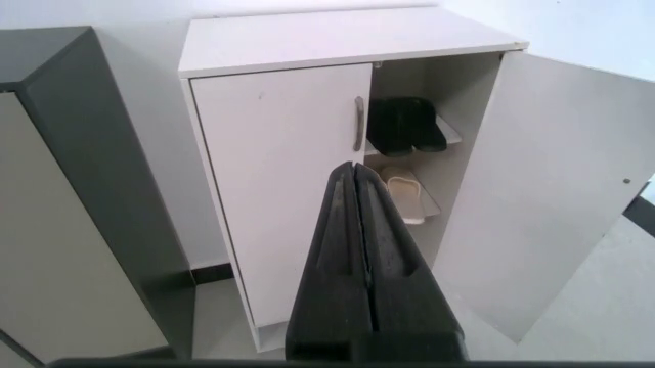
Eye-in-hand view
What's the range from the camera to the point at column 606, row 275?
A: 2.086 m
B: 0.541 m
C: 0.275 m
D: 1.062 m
D

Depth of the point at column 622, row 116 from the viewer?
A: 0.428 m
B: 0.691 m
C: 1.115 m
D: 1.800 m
A

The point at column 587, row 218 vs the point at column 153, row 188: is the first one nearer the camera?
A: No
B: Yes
B

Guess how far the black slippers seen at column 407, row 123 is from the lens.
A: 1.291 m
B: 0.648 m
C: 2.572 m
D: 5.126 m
B

